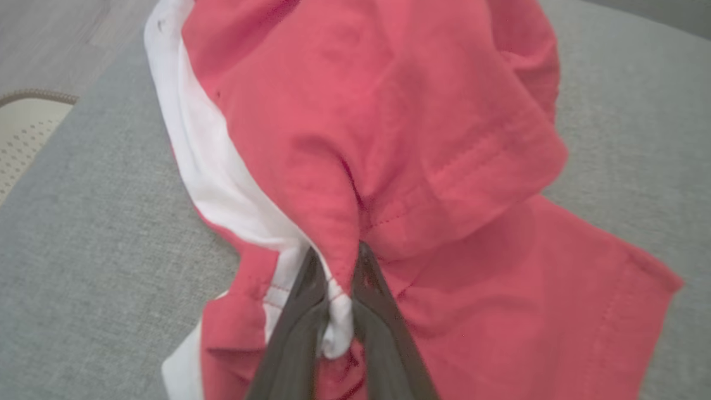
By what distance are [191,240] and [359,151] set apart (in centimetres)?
7.2

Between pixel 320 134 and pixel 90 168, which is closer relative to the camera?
pixel 320 134

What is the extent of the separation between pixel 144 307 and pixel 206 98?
8.7 centimetres

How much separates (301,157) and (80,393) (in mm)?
109

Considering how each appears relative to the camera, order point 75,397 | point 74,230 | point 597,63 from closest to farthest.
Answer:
point 75,397
point 74,230
point 597,63

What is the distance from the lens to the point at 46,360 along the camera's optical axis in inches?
3.73

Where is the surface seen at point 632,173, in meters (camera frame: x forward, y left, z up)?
(0.129, -0.113, 0.011)

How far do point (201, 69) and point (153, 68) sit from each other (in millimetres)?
30

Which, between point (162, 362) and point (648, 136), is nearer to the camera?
point (162, 362)

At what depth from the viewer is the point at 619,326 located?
0.104m

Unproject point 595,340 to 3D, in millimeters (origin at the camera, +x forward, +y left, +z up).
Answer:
(103, -82, -48)

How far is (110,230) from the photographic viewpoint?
0.114 m

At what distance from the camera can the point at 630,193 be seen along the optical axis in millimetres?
125

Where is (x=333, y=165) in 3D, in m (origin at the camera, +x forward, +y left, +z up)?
(0.093, 0.007, 0.010)

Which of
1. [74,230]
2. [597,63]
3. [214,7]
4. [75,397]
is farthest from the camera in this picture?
[597,63]

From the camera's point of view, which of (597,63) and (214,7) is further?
(597,63)

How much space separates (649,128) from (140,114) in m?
0.230

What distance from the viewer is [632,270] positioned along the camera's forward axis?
0.110 m

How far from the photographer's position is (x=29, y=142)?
1.424 feet

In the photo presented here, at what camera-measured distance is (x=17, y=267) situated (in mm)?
109

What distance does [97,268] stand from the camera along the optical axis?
108mm

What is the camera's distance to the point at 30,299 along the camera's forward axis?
0.341ft

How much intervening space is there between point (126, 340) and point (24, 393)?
0.135 ft
